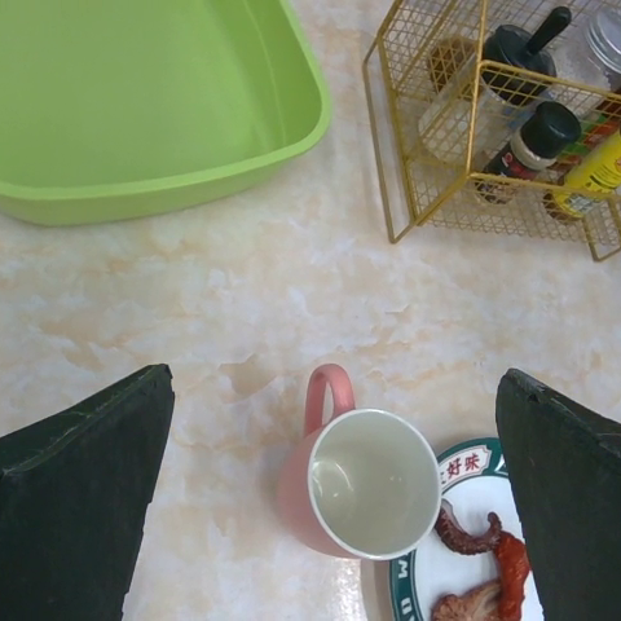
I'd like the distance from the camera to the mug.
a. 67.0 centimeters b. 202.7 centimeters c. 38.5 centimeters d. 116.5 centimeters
c
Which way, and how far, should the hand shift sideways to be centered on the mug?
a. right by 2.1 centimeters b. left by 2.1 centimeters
a
